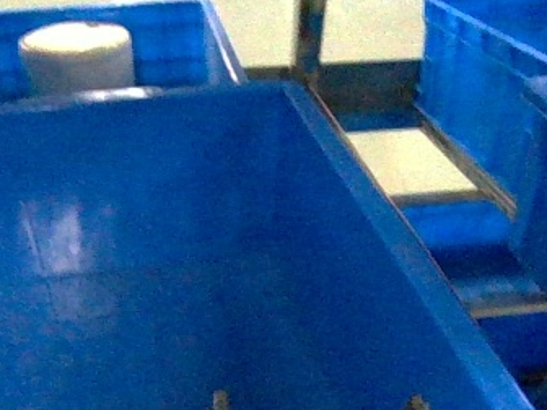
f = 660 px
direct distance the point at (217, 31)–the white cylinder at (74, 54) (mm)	180
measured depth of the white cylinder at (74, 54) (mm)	837
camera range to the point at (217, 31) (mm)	812
